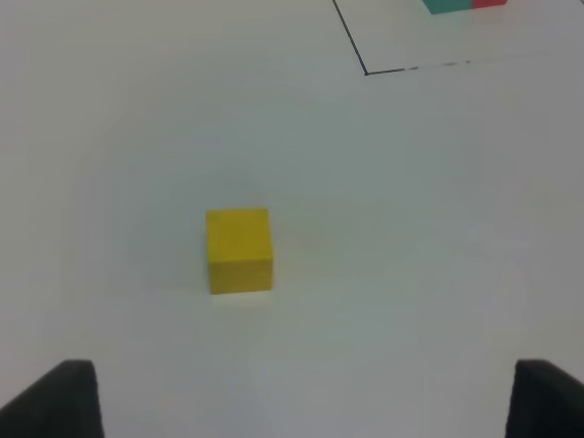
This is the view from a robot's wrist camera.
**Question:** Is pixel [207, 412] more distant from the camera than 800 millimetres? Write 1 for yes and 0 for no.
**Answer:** 0

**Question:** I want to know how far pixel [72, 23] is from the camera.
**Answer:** 560 millimetres

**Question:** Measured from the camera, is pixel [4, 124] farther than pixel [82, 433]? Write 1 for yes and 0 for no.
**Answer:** 1

